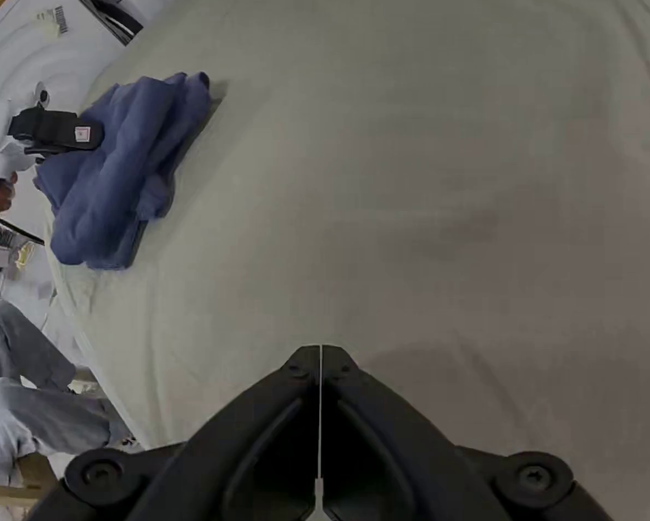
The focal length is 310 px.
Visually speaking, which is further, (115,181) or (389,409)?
(115,181)

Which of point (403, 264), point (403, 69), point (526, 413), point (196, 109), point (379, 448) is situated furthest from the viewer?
point (196, 109)

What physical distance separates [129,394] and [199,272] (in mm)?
107

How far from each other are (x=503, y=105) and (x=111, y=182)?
9.93 inches

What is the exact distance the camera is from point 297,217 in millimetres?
159

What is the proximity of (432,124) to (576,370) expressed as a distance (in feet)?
0.42

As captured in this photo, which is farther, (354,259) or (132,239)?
(132,239)

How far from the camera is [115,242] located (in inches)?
8.13

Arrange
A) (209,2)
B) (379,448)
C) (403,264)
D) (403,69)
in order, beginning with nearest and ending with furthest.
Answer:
1. (379,448)
2. (403,264)
3. (403,69)
4. (209,2)

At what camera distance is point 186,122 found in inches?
8.27

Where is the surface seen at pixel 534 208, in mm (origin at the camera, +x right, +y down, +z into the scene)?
(88, -19, 111)

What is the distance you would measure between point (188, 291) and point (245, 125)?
11.8cm

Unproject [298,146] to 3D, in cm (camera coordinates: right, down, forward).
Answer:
(-1.6, -6.6, 17.3)

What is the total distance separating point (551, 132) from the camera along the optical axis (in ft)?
0.37

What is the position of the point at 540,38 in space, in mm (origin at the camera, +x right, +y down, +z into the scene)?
(131, -125, 122)

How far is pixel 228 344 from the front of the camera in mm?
155

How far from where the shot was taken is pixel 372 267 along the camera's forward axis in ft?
0.44

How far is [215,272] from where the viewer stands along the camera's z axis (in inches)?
6.79

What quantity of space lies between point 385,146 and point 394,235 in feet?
0.16

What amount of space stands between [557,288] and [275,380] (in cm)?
10.6

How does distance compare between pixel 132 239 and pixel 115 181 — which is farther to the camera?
pixel 132 239

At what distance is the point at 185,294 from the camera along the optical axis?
17.8 cm

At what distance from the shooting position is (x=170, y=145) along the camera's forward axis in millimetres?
210
